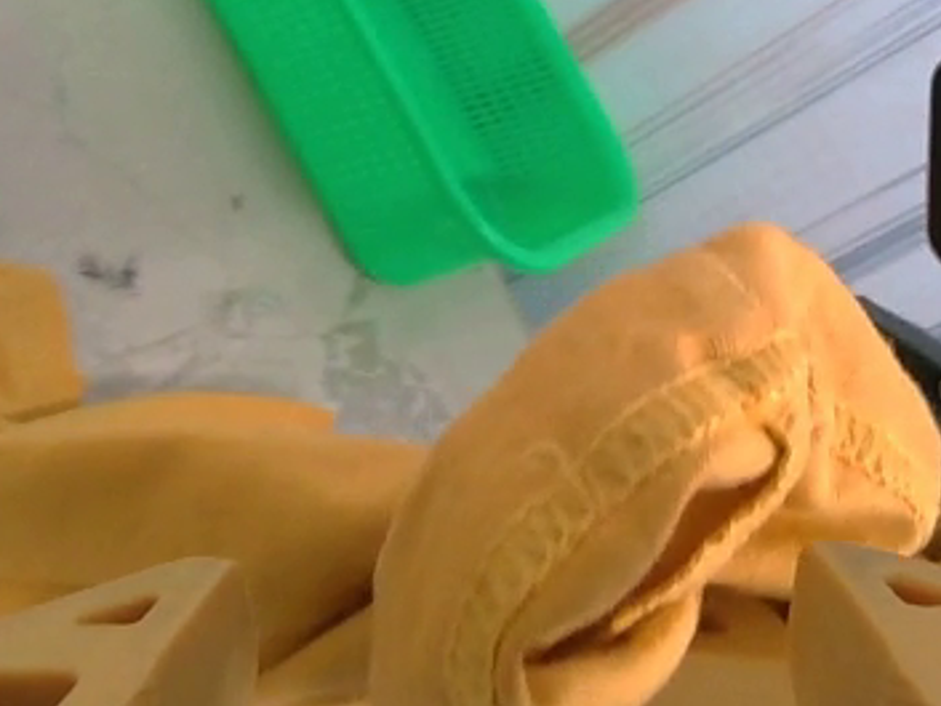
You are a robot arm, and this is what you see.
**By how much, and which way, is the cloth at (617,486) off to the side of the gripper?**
0.010 meters right

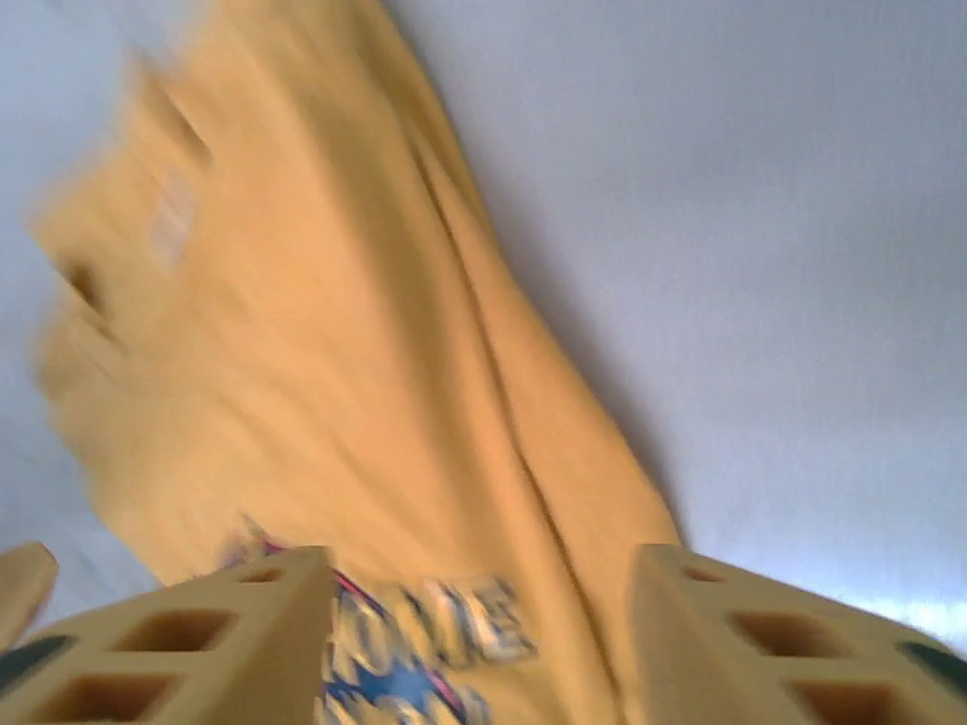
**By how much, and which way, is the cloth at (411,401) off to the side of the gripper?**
0.021 meters left

